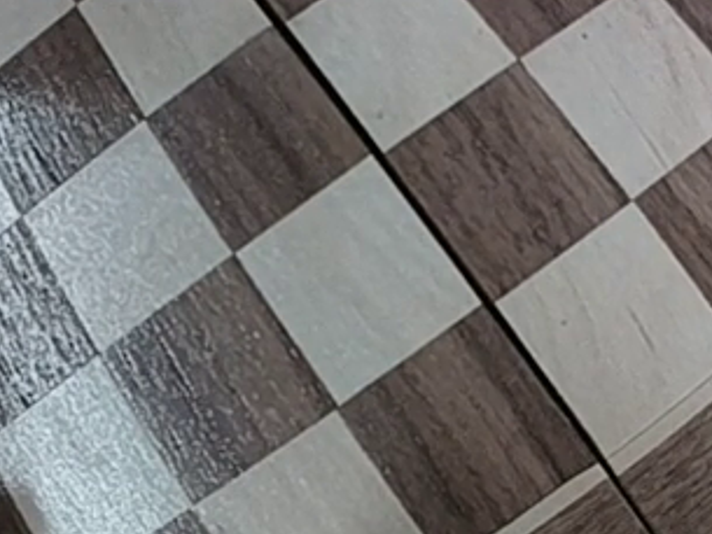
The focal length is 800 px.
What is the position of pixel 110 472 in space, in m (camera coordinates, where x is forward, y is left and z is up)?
(0.128, 0.042, -0.035)

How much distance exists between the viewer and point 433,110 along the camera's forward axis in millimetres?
131

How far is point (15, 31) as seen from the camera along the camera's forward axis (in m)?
0.145

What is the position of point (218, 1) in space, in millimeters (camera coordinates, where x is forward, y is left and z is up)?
(139, 25, 49)

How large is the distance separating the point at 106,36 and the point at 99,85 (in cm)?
1.0

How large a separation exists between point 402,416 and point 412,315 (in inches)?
0.63

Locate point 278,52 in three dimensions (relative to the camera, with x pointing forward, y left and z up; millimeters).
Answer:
(136, 14, 38)

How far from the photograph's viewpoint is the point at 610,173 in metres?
0.125

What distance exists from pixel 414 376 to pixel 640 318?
37mm

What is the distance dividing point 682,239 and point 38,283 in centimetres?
11.1

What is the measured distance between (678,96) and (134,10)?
10.0 centimetres

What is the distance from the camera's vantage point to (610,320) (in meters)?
0.121

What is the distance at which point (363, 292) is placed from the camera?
0.127m

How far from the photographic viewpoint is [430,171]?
12.9 centimetres

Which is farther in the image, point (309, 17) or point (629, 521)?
point (309, 17)

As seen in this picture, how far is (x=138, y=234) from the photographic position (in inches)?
5.28

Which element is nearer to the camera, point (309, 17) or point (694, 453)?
point (694, 453)

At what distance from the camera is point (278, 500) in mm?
124

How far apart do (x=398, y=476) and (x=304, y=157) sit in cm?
5.4

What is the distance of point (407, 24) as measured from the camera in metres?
0.134
